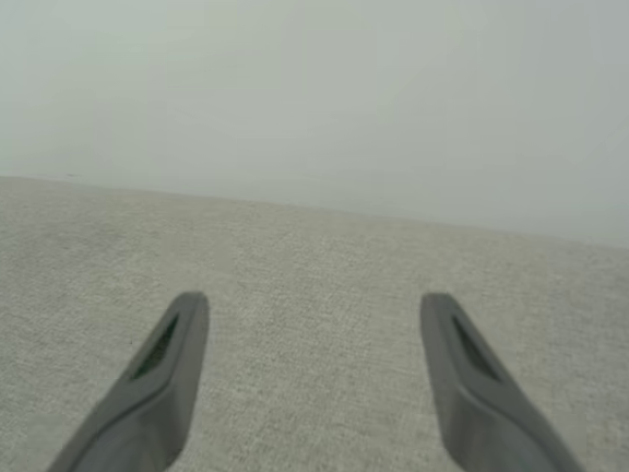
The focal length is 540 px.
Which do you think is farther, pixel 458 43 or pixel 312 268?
pixel 458 43

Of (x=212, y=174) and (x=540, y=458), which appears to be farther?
(x=212, y=174)

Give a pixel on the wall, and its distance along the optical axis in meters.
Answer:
[372, 33], 0.484 meters

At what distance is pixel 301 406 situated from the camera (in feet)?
0.66

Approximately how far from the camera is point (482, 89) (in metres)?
0.47

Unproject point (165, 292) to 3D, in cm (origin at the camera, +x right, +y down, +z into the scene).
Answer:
(-7.9, 3.0, 28.0)

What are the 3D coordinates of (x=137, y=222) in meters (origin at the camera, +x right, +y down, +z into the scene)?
(-0.127, -0.010, 0.382)

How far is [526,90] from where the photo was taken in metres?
0.45

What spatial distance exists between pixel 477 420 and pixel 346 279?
0.685ft

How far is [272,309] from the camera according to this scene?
26.2cm

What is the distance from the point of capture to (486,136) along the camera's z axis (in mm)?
480

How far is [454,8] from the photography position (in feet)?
1.48

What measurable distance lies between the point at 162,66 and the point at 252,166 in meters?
0.14

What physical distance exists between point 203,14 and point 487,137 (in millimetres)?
298

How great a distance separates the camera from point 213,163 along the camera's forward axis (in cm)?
61.0

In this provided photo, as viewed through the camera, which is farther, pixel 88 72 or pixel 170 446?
pixel 88 72

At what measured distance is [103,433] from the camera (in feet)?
0.24

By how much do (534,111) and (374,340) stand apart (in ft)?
1.02
